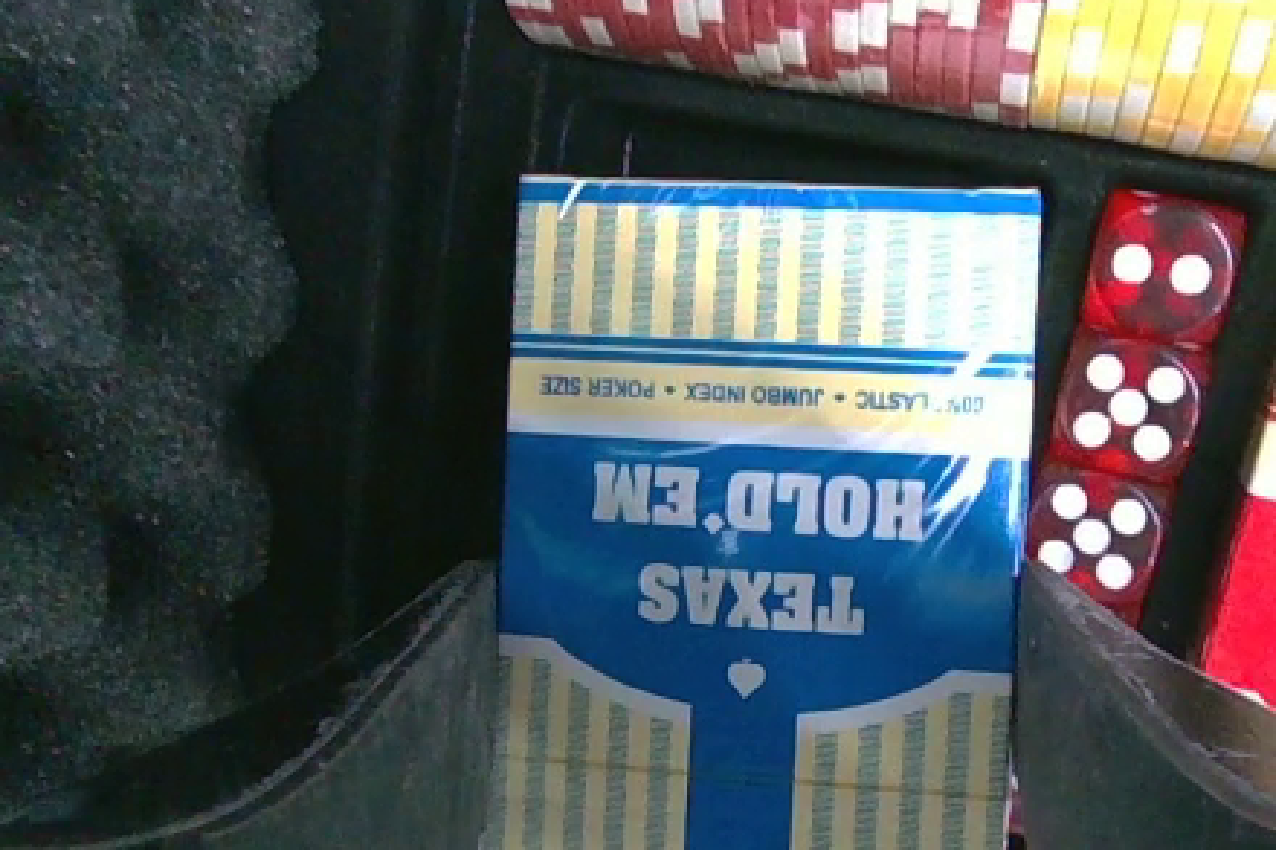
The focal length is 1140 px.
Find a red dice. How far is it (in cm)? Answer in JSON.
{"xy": [1167, 253], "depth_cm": 14.0}
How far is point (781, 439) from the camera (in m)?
0.130
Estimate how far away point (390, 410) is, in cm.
16.4
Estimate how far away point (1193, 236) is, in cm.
13.9
